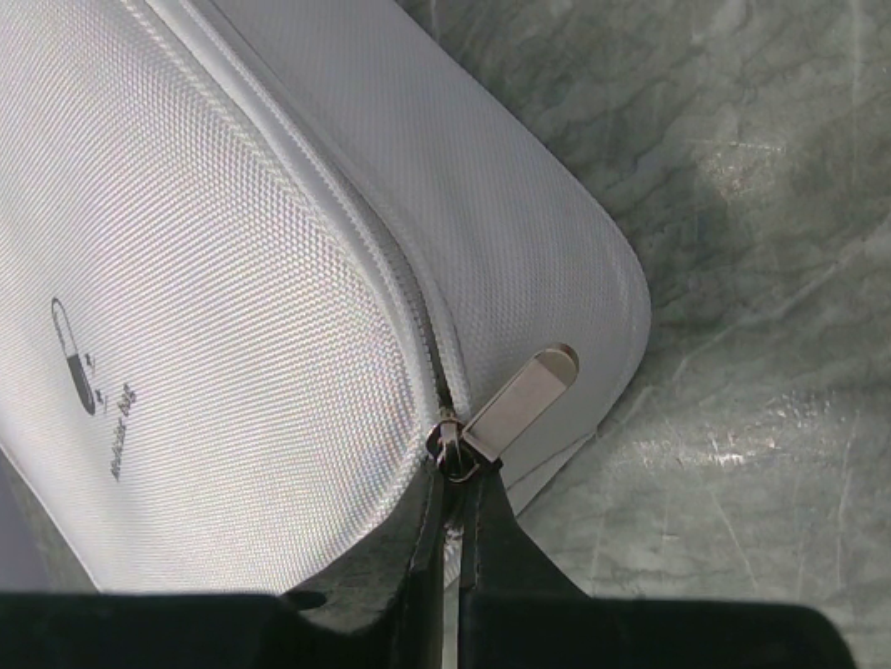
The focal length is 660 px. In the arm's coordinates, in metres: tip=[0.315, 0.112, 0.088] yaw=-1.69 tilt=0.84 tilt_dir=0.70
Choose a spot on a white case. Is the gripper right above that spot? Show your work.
White case: at (296, 237)
Going straight down, the gripper lands at: (538, 439)
Offset right in the picture: about -0.026 m
Offset up in the picture: about 0.054 m
Picture right, in the arm's axes = (cos(yaw), sin(yaw)) = (cos(-1.69), sin(-1.69)) = (-0.119, -0.993)
Picture up, in the arm's axes = (-sin(yaw), cos(yaw)) = (0.993, -0.119)
Move = offset right * picture right + offset up * picture up = -0.026 * (-0.119, -0.993) + 0.054 * (0.993, -0.119) = (0.057, 0.019) m
New position = tip + move = (0.315, 0.112) + (0.057, 0.019) = (0.372, 0.131) m
Distance to move = sqrt(0.057^2 + 0.019^2) = 0.060 m
Lined up (within 0.02 m)? 0.060 >= 0.02, so no
